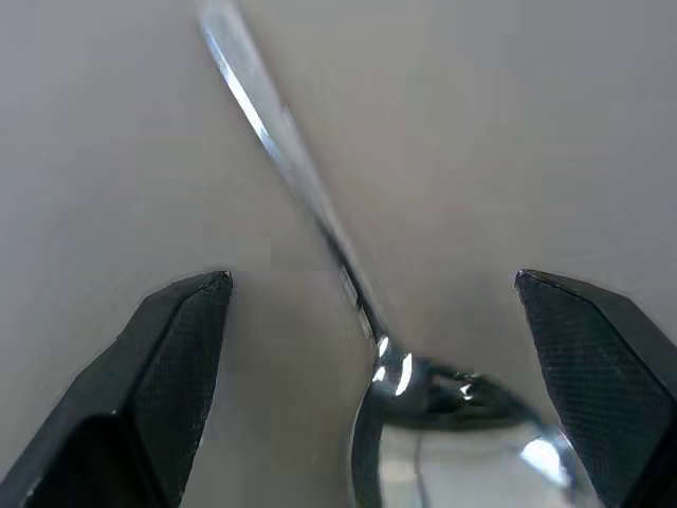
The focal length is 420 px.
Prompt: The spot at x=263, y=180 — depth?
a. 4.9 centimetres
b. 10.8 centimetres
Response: b. 10.8 centimetres

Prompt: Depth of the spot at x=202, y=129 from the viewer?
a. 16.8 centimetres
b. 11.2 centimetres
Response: b. 11.2 centimetres

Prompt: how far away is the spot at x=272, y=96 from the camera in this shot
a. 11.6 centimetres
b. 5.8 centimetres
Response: a. 11.6 centimetres

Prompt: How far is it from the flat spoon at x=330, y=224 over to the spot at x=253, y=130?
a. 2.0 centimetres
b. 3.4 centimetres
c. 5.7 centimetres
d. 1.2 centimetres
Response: b. 3.4 centimetres

